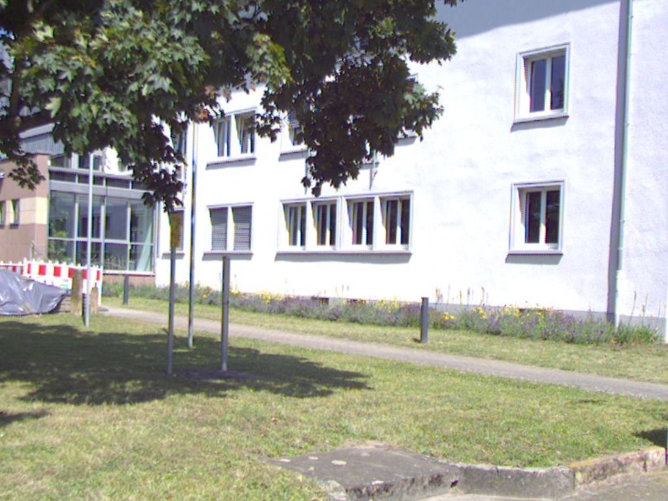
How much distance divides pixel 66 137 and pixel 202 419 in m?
2.31

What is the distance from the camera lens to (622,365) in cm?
1398

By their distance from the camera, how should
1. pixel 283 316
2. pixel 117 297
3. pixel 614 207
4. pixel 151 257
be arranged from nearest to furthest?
pixel 614 207
pixel 283 316
pixel 117 297
pixel 151 257

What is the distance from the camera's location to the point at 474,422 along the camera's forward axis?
6.90m

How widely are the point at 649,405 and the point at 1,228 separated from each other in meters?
26.0

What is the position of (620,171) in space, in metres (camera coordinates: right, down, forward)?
(6.12, -1.62, 18.66)

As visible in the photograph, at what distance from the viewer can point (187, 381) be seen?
9066 mm

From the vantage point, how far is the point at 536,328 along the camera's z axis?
17.9 metres

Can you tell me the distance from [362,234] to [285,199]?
345cm

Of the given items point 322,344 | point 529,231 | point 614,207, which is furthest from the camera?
point 529,231

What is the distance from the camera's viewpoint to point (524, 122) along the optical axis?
66.7ft

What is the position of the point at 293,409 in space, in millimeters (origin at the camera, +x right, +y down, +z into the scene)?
(-348, 1304, 7086)

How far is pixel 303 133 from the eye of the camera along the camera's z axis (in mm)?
10207

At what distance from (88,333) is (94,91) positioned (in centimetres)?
990

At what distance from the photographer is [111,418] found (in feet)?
20.2

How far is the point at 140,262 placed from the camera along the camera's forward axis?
31962 mm

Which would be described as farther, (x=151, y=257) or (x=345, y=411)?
(x=151, y=257)

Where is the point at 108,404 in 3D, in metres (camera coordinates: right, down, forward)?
(-1.95, 1.28, 7.07)

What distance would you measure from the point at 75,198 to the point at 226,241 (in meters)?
5.68

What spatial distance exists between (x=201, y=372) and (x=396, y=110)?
422cm

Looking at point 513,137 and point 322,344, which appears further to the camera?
point 513,137

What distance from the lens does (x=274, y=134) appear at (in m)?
10.2

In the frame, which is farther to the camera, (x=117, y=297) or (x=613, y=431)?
(x=117, y=297)
